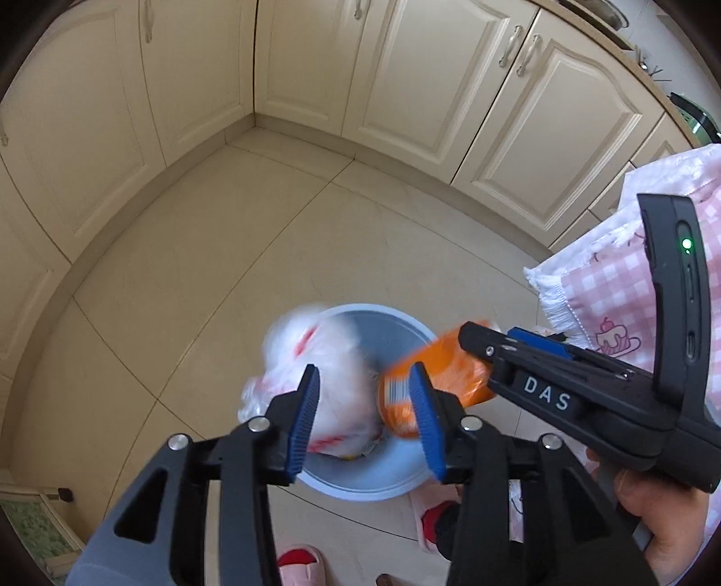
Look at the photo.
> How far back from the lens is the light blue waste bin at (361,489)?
Roughly 27.0 cm
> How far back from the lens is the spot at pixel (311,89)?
Roughly 72.1 cm
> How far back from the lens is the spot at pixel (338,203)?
Roughly 80.7 cm
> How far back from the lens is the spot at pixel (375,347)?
Roughly 39.1 cm
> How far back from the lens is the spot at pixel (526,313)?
Roughly 76.1 cm
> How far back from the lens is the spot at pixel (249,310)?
Roughly 60.1 cm
